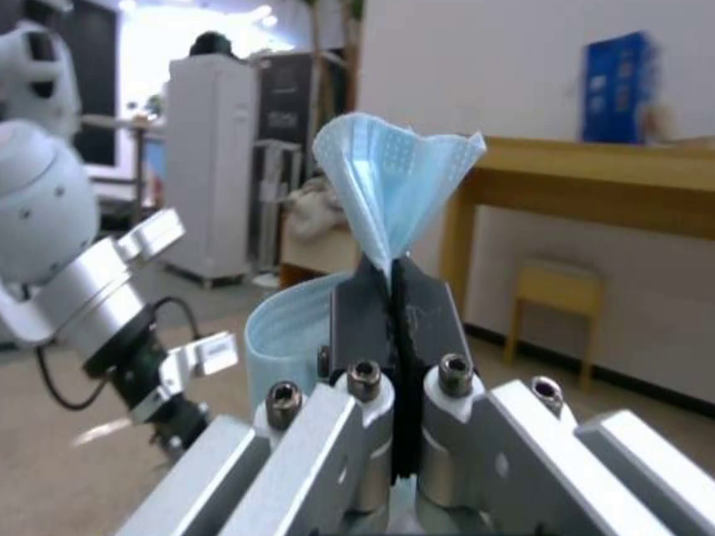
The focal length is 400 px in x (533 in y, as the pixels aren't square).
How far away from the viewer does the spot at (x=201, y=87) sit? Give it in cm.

236.3

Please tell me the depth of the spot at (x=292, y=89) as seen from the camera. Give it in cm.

338.9

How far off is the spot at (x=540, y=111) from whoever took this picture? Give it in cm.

204.3

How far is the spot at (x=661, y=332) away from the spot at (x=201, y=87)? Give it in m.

2.547

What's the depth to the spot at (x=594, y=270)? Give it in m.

1.819

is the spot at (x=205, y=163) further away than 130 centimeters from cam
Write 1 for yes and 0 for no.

1

